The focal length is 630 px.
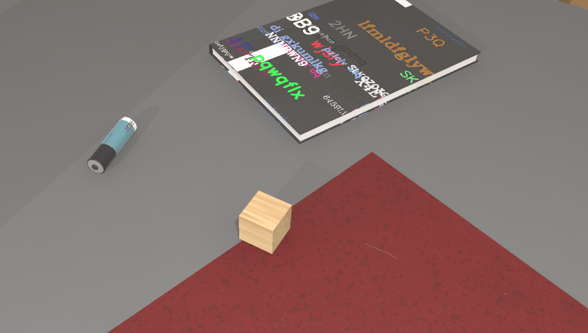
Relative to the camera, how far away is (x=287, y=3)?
644 millimetres

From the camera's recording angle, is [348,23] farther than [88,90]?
Yes

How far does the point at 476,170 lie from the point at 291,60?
0.186m

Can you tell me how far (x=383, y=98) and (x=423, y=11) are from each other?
160mm

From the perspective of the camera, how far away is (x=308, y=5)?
2.114 ft

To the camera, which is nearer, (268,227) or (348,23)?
(268,227)

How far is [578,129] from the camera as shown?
532mm

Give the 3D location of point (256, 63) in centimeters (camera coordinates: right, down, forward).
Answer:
(-3.2, -9.0, 55.5)

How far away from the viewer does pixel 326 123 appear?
51.0 centimetres

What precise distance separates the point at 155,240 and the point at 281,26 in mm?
260

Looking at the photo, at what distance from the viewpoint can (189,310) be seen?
0.394 m

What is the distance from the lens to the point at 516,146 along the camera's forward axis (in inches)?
20.25

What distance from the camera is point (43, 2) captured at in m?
0.624

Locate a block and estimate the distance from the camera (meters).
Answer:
(265, 221), 0.413 meters

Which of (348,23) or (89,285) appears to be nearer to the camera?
(89,285)

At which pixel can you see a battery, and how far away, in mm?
(111, 145), 473 mm

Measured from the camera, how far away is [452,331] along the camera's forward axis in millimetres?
394

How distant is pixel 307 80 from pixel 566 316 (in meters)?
0.272

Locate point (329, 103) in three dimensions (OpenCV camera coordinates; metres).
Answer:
(0.029, -0.052, 0.523)
